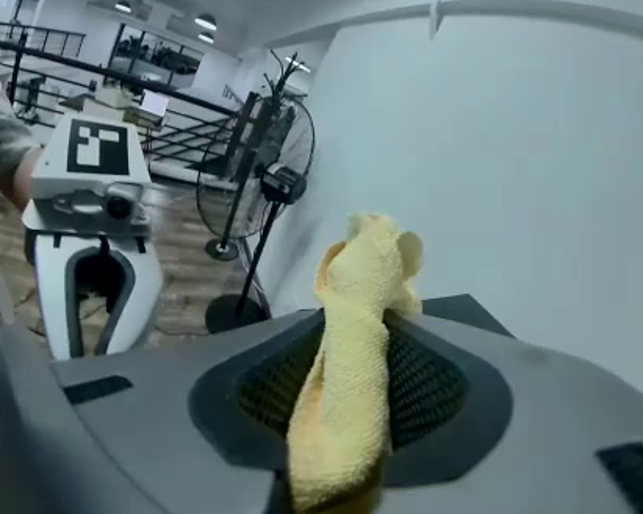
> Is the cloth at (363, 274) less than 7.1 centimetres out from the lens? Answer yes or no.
no
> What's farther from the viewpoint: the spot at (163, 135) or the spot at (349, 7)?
the spot at (163, 135)
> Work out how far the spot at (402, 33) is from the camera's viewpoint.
82 centimetres
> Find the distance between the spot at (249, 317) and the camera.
172 centimetres
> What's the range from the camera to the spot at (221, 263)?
211 centimetres
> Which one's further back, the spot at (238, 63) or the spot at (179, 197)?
the spot at (238, 63)
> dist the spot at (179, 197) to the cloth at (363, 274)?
303 centimetres
